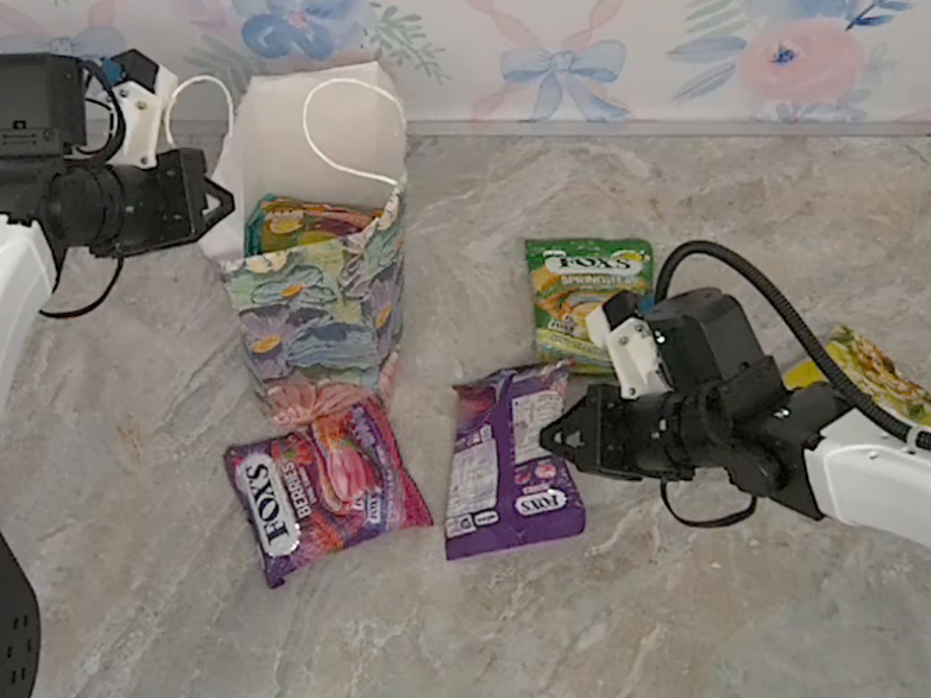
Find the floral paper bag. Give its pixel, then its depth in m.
(309, 194), 1.006 m
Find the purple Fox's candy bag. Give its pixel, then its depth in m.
(331, 480), 0.912 m
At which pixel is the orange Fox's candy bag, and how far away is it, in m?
(274, 226), 0.981 m
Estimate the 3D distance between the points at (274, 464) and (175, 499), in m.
0.099
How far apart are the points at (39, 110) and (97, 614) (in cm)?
45.4
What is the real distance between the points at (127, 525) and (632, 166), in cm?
66.9
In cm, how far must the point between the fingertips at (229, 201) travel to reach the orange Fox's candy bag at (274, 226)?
13.4
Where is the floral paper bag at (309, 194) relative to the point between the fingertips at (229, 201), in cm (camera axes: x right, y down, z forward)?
4.8, -1.2, 15.6
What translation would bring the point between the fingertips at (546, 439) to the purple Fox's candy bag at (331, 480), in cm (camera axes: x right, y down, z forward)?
-18.5, 4.2, 2.8
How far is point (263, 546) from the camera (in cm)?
88.9
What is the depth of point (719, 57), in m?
1.189
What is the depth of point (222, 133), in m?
0.853
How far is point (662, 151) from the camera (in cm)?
122.0
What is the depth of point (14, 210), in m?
0.582
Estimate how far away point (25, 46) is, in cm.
118.2
